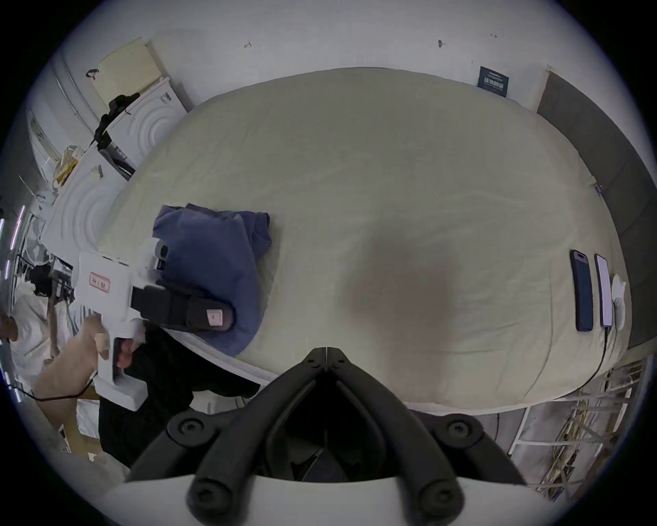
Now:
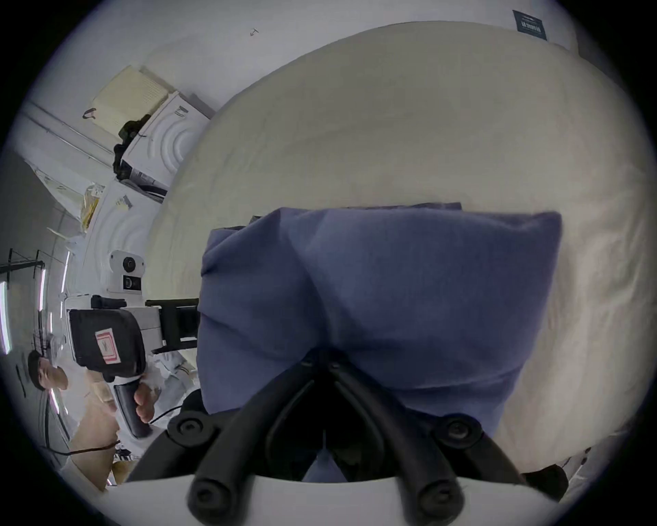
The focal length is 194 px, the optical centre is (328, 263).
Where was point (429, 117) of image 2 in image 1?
[294, 167]
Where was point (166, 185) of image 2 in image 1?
[135, 165]
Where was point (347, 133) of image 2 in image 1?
[253, 171]
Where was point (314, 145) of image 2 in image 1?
[236, 174]
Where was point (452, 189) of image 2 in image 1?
[280, 206]
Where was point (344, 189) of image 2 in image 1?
[238, 201]
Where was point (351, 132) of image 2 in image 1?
[255, 171]
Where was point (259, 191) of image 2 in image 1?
[203, 194]
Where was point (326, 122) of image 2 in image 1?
[248, 160]
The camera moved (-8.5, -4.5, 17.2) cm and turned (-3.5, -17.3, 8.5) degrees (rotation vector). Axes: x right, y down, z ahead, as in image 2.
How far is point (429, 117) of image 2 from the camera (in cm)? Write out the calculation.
Match in image 1: (294, 167)
Lens distortion: too large to triangulate
Estimated depth ≈ 12.9 cm
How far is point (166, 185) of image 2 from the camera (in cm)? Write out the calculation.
Match in image 1: (135, 165)
Lens distortion: too large to triangulate
Estimated depth ≈ 73.3 cm
